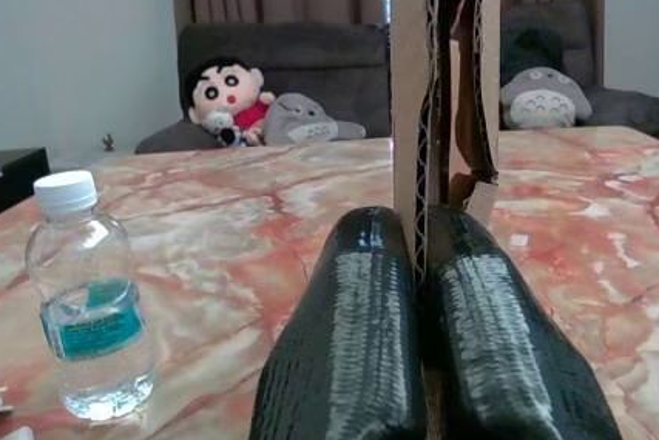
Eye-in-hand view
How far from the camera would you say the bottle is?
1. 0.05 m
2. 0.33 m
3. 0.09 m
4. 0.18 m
2.
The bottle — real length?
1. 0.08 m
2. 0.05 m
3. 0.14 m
3.
